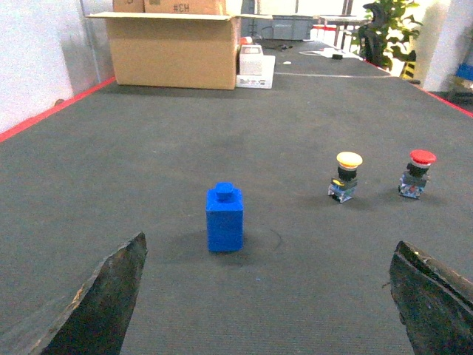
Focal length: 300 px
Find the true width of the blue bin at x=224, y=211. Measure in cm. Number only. 4.5
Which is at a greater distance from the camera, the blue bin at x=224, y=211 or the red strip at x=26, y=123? red strip
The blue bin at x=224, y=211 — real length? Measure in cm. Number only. 9.4
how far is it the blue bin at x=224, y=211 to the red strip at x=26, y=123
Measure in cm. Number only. 76.9
